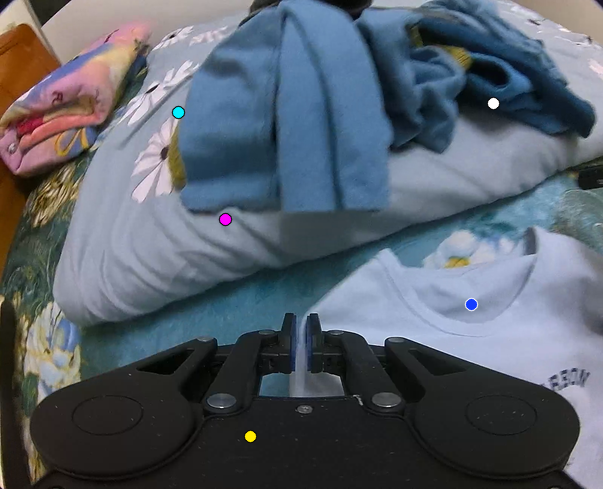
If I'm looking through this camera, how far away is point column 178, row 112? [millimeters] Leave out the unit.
345
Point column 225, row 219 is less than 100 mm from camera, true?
No.
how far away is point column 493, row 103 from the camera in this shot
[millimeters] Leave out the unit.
226
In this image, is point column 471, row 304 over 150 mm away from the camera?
Yes.
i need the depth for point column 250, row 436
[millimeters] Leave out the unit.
48
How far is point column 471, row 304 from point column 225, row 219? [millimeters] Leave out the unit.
205
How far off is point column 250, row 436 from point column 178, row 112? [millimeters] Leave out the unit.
421
